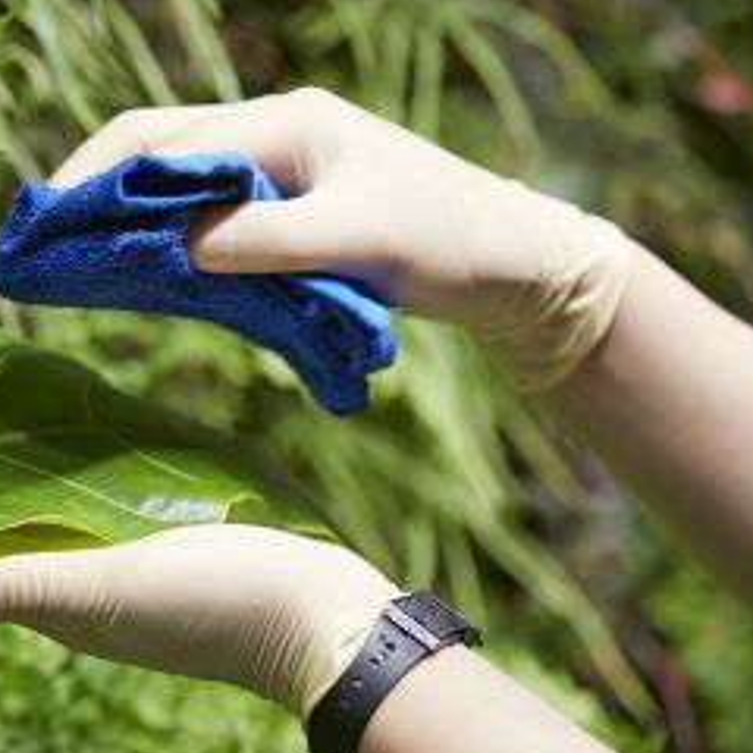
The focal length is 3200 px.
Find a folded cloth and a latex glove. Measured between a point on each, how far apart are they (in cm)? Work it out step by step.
Folded cloth: pixel (164, 280), depth ~ 94.2 cm
Latex glove: pixel (396, 221), depth ~ 96.1 cm
Difference across the image ~ 7.3 cm
Depth difference = 96.1 - 94.2 = 1.9 cm
Distance = sqrt(difference across the image**2 + depth difference**2) = sqrt(7.3**2 + 1.9**2) = 7.5 cm
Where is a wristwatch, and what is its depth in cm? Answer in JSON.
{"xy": [381, 676], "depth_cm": 90.2}
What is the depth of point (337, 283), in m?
0.957
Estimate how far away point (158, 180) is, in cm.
92.0
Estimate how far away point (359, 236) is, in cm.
95.0
